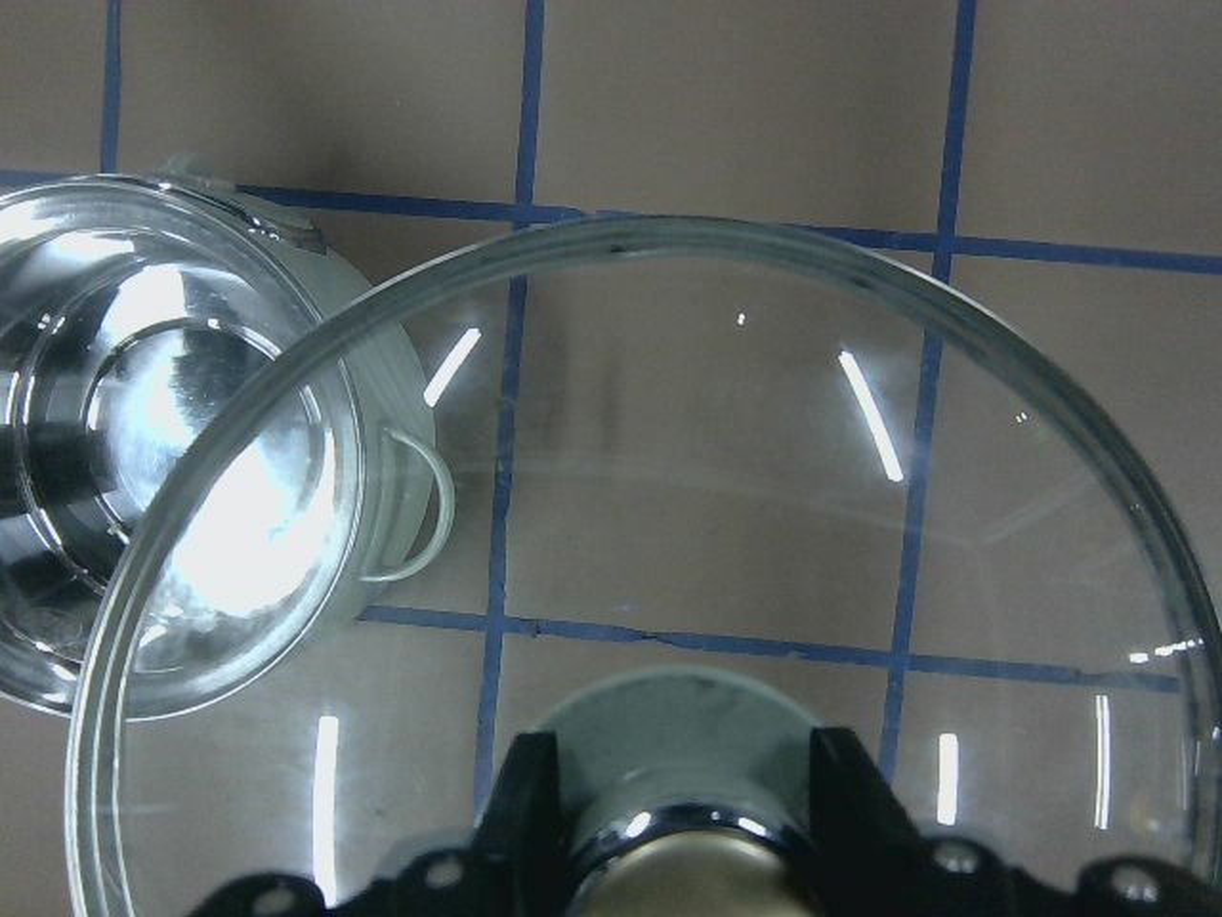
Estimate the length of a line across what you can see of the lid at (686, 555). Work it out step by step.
True size ≈ 22.3 cm
Opposite edges: (116, 575), (1184, 539)
Apparent size = sqrt((1184 - 116)^2 + (575 - 539)^2) = 1069 px
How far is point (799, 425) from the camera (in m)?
0.501
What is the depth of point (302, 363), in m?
0.187
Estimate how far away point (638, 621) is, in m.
0.518
